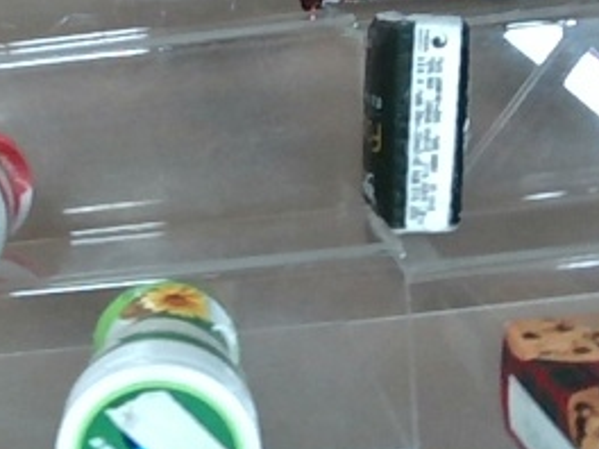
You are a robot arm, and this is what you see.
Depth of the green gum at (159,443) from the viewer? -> 8.9 inches
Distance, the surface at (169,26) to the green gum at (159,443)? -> 10.2 inches
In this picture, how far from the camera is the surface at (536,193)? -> 18.3 inches
